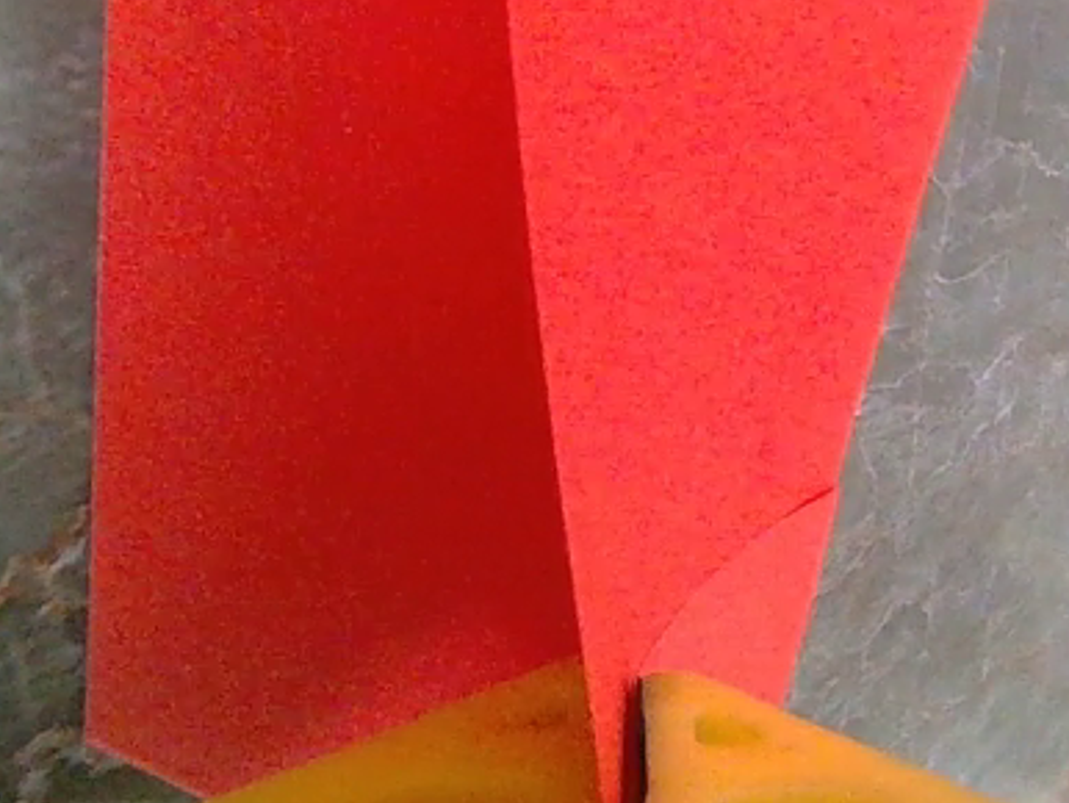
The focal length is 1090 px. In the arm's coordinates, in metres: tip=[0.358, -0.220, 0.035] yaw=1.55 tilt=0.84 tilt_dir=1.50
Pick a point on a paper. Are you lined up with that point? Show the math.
Paper: pixel (693, 78)
Spot straight below the gripper: (550, 669)
Offset right in the image ≈ 0.026 m
Offset up in the image ≈ 0.049 m
Image right, in the arm's axes = (cos(yaw), sin(yaw)) = (cos(1.55), sin(1.55)) = (0.021, 1.000)
Image up, in the arm's axes = (-sin(yaw), cos(yaw)) = (-1.000, 0.021)
Move = offset right · image right + offset up · image up = 0.026 · (0.021, 1.000) + 0.049 · (-1.000, 0.021) = (-0.048, 0.027) m
Goal = tip + move = (0.358, -0.220) + (-0.048, 0.027) = (0.310, -0.193) m
Length of the move = √((-0.048)² + 0.027²) = 0.055 m
Lined up (within 0.02 m)? 0.055 ≥ 0.02, so no
